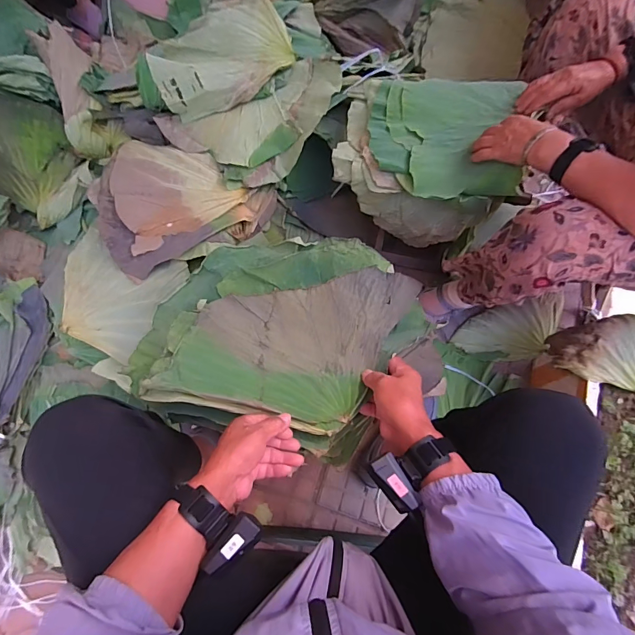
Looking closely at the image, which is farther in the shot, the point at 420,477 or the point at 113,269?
the point at 113,269

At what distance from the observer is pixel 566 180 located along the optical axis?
66.0 centimetres

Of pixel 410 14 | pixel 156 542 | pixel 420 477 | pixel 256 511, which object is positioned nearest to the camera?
pixel 156 542

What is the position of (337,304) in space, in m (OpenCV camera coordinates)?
(0.031, -0.019, 0.674)

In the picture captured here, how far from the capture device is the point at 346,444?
0.65 metres

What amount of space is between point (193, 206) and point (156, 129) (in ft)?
0.81

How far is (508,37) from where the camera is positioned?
129.3cm

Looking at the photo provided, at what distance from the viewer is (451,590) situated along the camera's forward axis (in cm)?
39.0

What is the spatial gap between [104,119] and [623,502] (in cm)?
143.1

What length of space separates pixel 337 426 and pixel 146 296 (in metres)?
0.57

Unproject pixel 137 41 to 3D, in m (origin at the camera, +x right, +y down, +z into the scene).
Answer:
(-0.605, -0.908, 1.334)

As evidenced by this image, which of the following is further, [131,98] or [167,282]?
[131,98]

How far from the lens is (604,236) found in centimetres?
60.2

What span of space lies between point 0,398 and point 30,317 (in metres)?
0.20

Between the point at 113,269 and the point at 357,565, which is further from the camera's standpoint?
the point at 113,269

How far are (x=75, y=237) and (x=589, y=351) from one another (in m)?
1.17

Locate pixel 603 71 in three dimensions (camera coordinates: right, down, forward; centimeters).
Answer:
(50.4, -43.2, 78.1)

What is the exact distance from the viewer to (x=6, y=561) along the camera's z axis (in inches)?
30.12

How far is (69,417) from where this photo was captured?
424mm

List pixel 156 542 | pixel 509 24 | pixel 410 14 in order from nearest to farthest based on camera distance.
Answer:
pixel 156 542
pixel 410 14
pixel 509 24

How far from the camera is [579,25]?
2.809ft

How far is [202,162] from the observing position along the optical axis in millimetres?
945

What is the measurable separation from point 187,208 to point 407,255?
0.60 m
